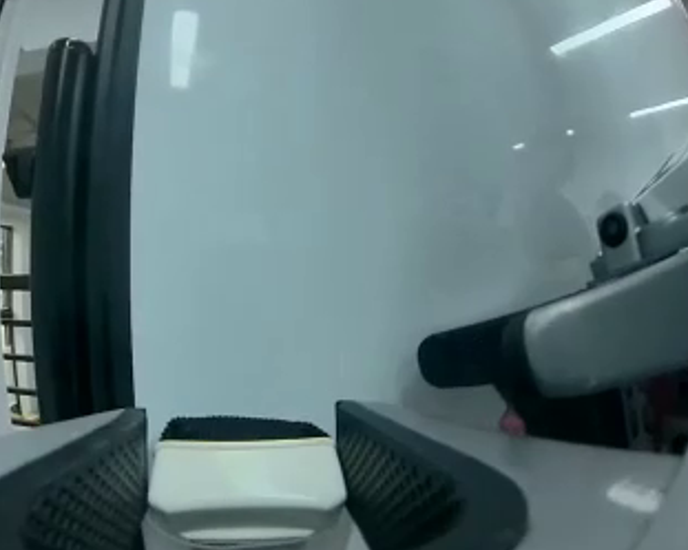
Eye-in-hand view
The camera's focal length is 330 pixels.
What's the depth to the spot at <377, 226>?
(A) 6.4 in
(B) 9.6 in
A
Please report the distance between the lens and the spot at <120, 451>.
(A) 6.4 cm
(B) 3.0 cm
A
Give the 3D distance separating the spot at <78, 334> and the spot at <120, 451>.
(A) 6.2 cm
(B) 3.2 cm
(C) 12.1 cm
A
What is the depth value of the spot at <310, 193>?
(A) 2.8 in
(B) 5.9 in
B
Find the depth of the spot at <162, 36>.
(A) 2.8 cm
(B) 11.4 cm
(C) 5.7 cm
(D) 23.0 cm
B
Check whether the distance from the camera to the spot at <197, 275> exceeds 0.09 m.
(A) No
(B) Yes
B
